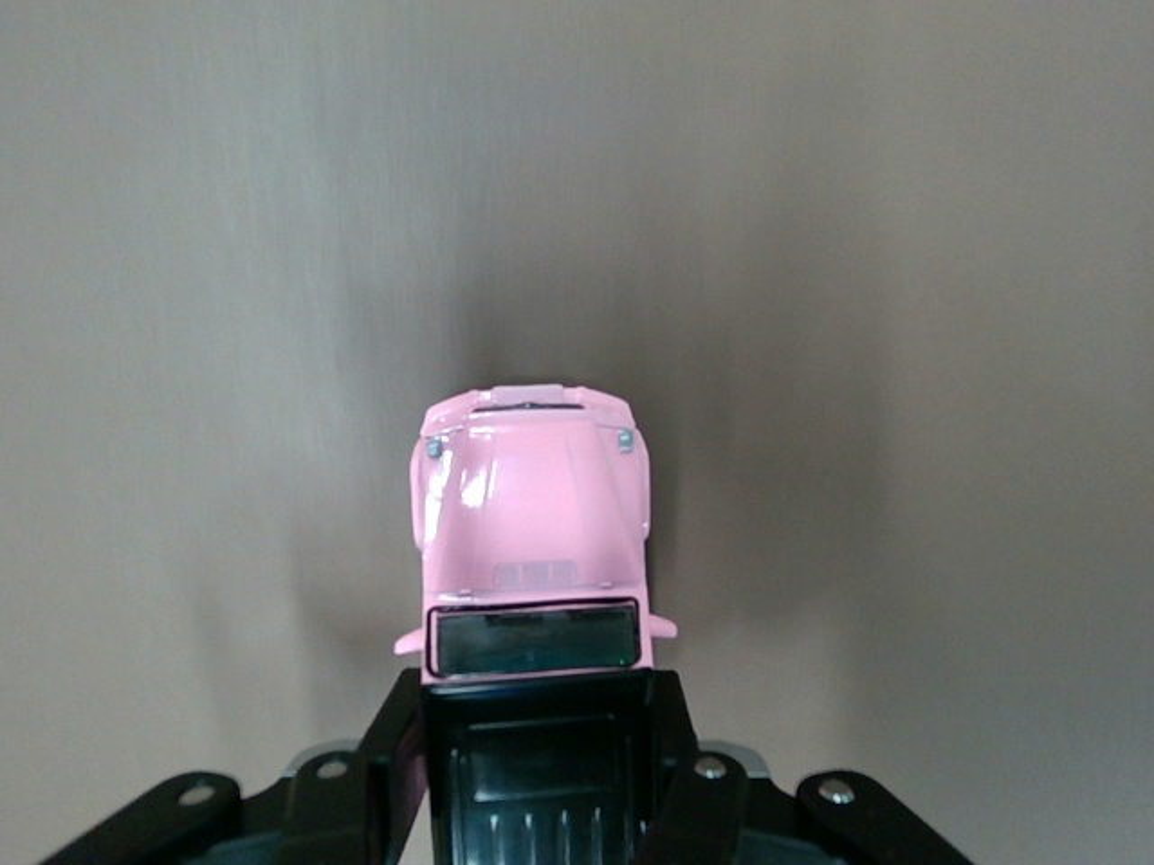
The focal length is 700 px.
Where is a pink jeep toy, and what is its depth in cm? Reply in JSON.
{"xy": [531, 476], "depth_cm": 14.7}
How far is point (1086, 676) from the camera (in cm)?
19.5
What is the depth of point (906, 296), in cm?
17.3
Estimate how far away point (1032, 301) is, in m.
0.18
